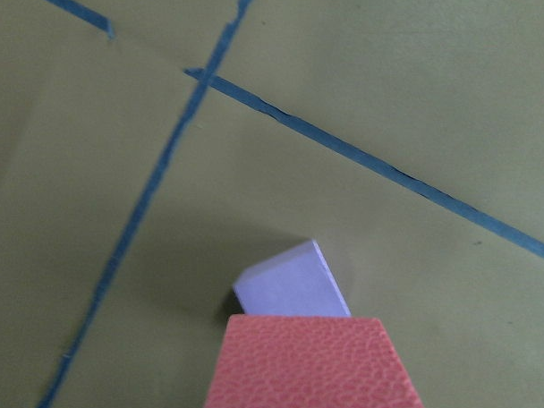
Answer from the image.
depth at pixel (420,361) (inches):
12.5
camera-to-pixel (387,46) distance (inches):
12.4
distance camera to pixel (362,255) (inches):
12.6
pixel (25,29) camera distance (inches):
13.2
